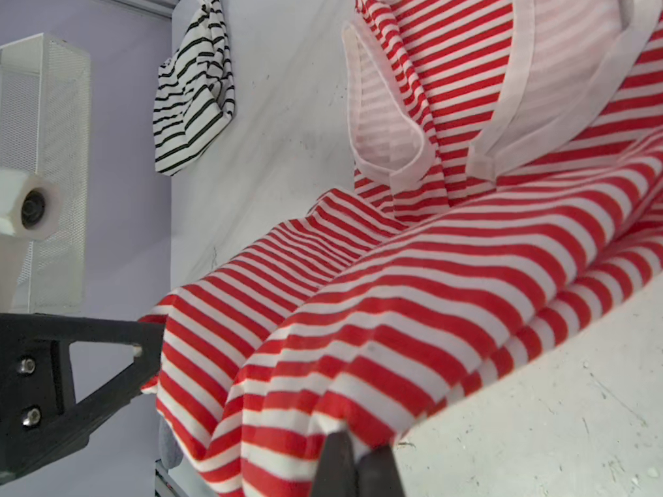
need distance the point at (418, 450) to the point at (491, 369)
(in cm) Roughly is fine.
21 centimetres

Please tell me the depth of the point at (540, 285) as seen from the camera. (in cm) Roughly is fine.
12 centimetres from the camera.

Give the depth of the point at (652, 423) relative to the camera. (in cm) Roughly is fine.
Approximately 19 centimetres.

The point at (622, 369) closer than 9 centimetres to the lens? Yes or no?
No.

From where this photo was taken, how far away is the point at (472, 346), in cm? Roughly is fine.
The camera is 10 centimetres from the point at (472, 346).

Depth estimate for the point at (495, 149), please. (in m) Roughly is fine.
Roughly 0.24 metres from the viewpoint.

